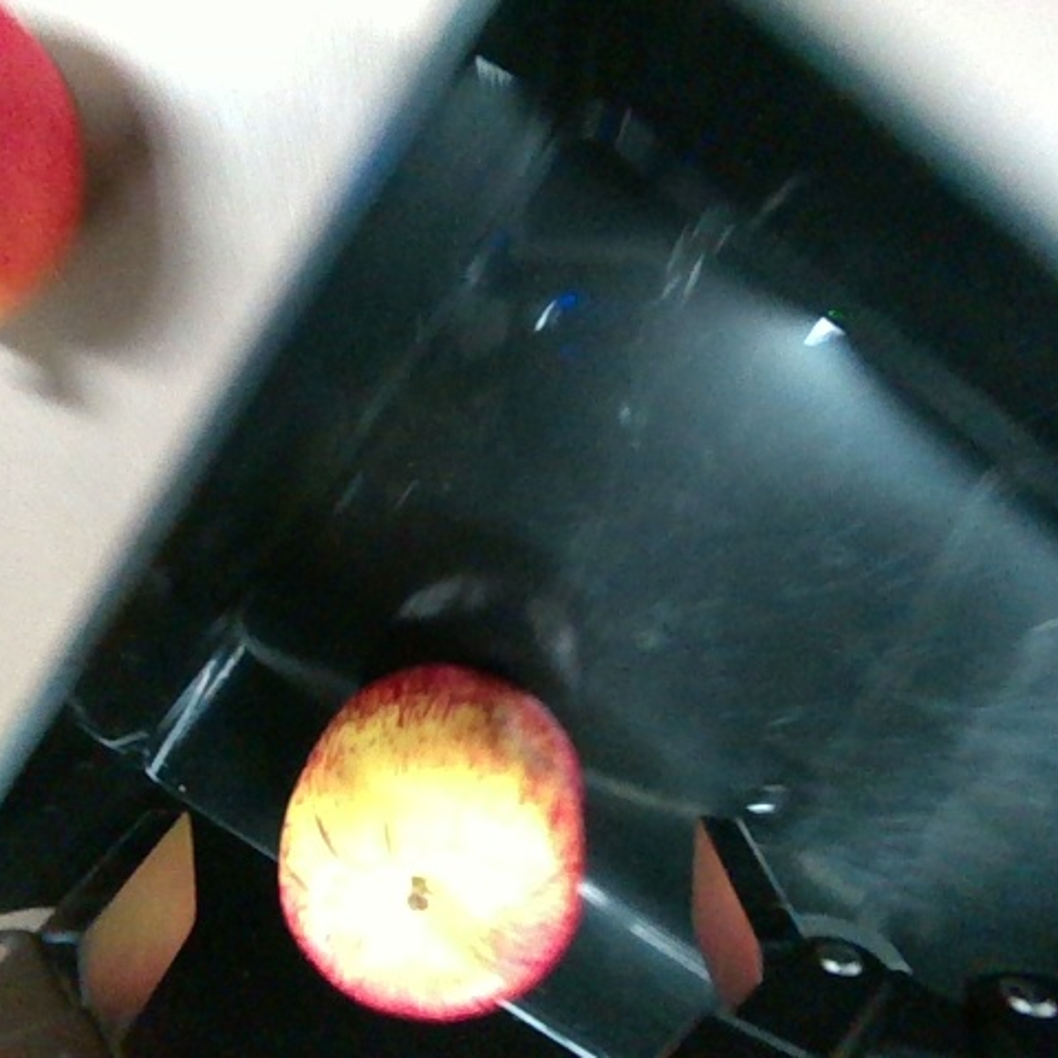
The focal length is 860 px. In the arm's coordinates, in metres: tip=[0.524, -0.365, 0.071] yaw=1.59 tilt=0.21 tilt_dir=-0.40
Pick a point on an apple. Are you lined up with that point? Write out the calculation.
Apple: at (430, 838)
Spot straight below the gripper: (448, 837)
Error right in the picture ≈ -0.004 m
Error up in the picture ≈ 0.000 m
Picture right, in the arm's axes = (cos(yaw), sin(yaw)) = (cos(1.59), sin(1.59)) = (-0.019, 1.000)
Picture up, in the arm's axes = (-sin(yaw), cos(yaw)) = (-1.000, -0.019)
Move = error right * picture right + error up * picture up = -0.004 * (-0.019, 1.000) + 0.000 * (-1.000, -0.019) = (0.000, -0.004) m
Target = tip + move = (0.524, -0.365) + (0.000, -0.004) = (0.524, -0.369) m
Length of the move = sqrt(0.000^2 + (-0.004)^2) = 0.004 m
Lined up (within 0.02 m)? 0.004 < 0.02, so yes
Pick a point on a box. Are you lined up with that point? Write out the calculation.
Box: at (779, 554)
Spot straight below the gripper: (448, 837)
Error right in the picture ≈ 0.077 m
Error up in the picture ≈ 0.041 m
Picture right, in the arm's axes = (cos(yaw), sin(yaw)) = (cos(1.59), sin(1.59)) = (-0.019, 1.000)
Picture up, in the arm's axes = (-sin(yaw), cos(yaw)) = (-1.000, -0.019)
Move = error right * picture right + error up * picture up = 0.077 * (-0.019, 1.000) + 0.041 * (-1.000, -0.019) = (-0.042, 0.076) m
Target = tip + move = (0.524, -0.365) + (-0.042, 0.076) = (0.482, -0.289) m
Length of the move = sqrt((-0.042)^2 + 0.076^2) = 0.087 m
Lined up (within 0.02 m)? 0.087 >= 0.02, so no
